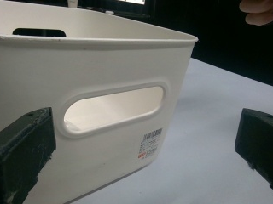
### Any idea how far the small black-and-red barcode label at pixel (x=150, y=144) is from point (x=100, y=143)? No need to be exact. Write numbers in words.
sixty-nine millimetres

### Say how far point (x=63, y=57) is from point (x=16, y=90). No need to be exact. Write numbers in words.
thirty-one millimetres

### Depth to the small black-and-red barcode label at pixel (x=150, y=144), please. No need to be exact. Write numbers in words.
two hundred two millimetres

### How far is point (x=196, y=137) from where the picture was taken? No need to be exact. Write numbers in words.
two hundred ninety-four millimetres

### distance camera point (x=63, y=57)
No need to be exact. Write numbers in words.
one hundred one millimetres

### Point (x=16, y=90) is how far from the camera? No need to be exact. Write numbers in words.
ninety-seven millimetres

